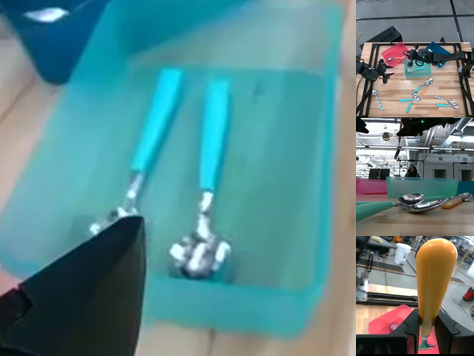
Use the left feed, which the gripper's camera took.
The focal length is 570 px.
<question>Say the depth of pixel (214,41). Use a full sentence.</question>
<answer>The estimated depth of pixel (214,41) from the camera is 47.9 centimeters.</answer>
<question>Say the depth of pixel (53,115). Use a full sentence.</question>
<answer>The estimated depth of pixel (53,115) from the camera is 38.1 centimeters.</answer>
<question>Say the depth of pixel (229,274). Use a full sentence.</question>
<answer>The estimated depth of pixel (229,274) from the camera is 36.4 centimeters.</answer>
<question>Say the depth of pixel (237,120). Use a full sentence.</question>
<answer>The estimated depth of pixel (237,120) from the camera is 44.7 centimeters.</answer>
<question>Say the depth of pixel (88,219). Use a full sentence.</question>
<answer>The estimated depth of pixel (88,219) from the camera is 40.6 centimeters.</answer>
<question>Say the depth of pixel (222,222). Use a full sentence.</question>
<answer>The estimated depth of pixel (222,222) from the camera is 39.0 centimeters.</answer>
